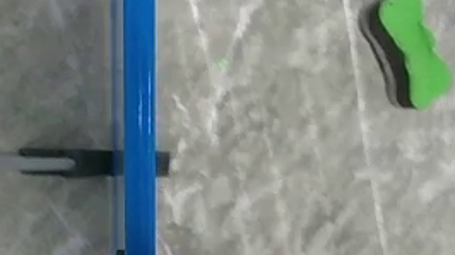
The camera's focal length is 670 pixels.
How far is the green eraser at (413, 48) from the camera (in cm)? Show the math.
Physical size ≈ 3.6 cm
Opposite edges: (380, 61), (435, 40)
Size in pixels = √((435 − 380)² + (61 − 40)²) = 59 px
Distance = focal length × physical size ÷ size in pixels = 670 × 3.6 ÷ 59 = 40.9 cm
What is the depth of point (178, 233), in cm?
37.5
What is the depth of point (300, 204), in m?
0.412
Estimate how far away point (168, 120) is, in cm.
36.6
